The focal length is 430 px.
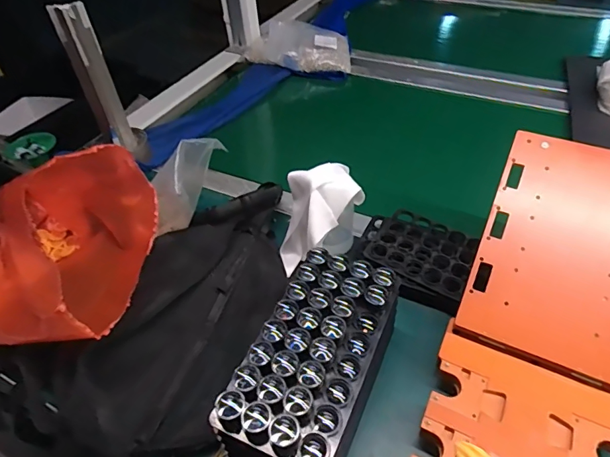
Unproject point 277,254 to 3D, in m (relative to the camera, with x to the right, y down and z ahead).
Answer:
(-0.034, 0.032, 0.554)

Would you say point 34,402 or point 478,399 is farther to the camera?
point 34,402

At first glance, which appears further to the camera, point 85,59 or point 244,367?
point 85,59

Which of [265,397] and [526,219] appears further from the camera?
[526,219]

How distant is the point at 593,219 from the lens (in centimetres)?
42.9

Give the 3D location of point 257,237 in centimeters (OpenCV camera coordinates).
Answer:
(-6.1, 1.0, 56.8)

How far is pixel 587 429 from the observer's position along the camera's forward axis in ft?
1.214

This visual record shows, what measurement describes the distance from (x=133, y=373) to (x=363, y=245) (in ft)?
0.965

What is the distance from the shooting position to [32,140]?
645 millimetres

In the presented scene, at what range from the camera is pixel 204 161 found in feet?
1.833

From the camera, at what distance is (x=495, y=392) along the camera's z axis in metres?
0.399

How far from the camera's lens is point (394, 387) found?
1.459 ft

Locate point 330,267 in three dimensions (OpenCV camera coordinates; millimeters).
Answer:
(25, 38, 430)

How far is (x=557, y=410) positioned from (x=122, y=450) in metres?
0.389

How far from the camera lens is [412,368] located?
457 mm

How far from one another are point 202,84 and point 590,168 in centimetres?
76.8

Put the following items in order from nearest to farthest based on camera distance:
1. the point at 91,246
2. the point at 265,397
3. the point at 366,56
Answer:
the point at 265,397 → the point at 91,246 → the point at 366,56

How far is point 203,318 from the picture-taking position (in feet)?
1.619

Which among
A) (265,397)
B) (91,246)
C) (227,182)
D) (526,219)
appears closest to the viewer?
(265,397)

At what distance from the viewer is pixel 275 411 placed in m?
0.337

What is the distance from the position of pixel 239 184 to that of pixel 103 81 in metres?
0.248

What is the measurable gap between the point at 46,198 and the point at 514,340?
59.9 cm

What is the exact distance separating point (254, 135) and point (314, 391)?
0.884m
